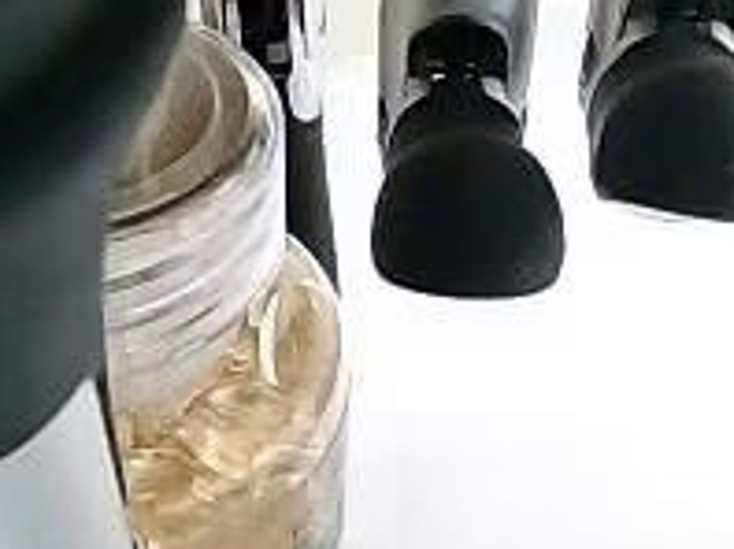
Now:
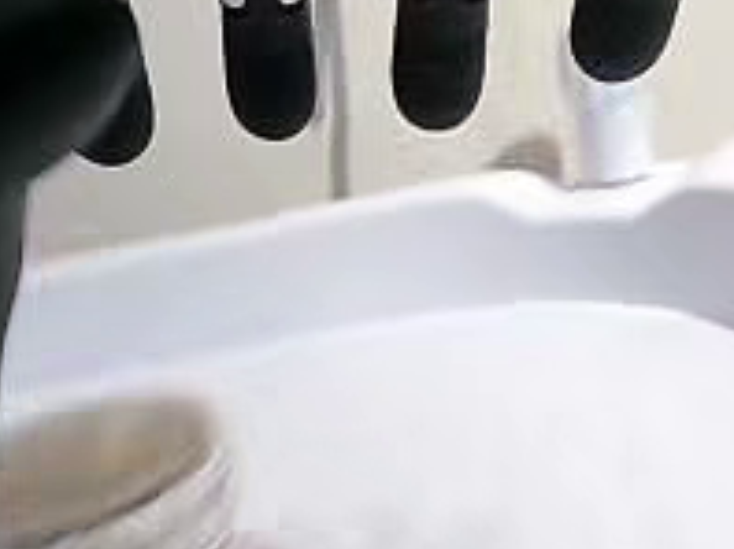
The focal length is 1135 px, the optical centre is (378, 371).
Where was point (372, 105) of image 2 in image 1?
out of view
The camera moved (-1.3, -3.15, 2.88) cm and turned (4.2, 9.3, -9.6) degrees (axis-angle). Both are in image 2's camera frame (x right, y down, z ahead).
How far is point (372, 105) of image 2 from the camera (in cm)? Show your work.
Same point in image 1: out of view, so can't triangulate
Depth by eye ≈ 61.7 cm
